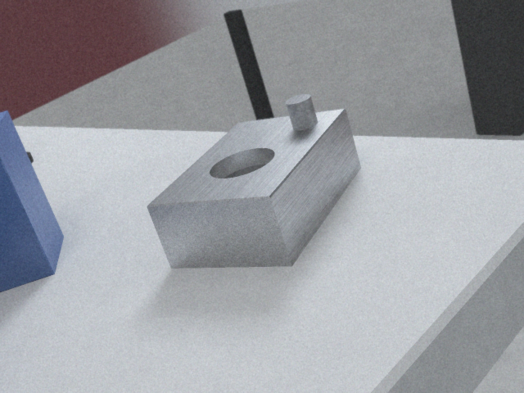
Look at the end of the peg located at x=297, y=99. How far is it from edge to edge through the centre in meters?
Around 0.01 metres.

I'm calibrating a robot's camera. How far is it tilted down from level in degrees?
Around 23°.

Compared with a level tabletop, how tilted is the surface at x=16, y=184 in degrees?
Around 89°.

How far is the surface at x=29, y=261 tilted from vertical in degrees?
Around 0°.

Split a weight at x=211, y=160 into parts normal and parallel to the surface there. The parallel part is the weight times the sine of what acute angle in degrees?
Around 0°.

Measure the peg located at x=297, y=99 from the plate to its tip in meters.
Around 0.01 metres.

